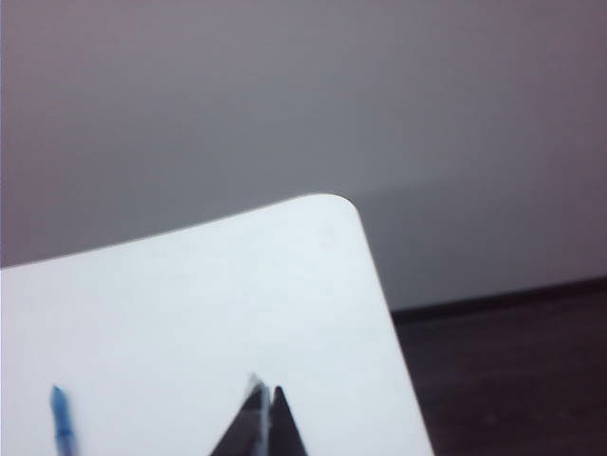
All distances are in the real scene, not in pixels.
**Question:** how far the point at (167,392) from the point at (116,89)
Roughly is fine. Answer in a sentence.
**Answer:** The segment joining the point at (167,392) and the point at (116,89) has a length of 53 centimetres.

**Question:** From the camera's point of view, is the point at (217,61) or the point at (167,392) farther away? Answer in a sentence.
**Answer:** Between the point at (167,392) and the point at (217,61), the more distant from the lens is the point at (217,61).

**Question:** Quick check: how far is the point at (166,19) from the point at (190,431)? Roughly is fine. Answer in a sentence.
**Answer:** The estimated distance from the point at (190,431) to the point at (166,19) is 55 centimetres.

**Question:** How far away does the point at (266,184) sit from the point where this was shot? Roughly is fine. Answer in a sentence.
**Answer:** The point at (266,184) lies at roughly 80 centimetres from the camera.

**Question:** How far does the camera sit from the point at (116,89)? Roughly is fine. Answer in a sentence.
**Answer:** The point at (116,89) has a depth from the camera of 68 centimetres.

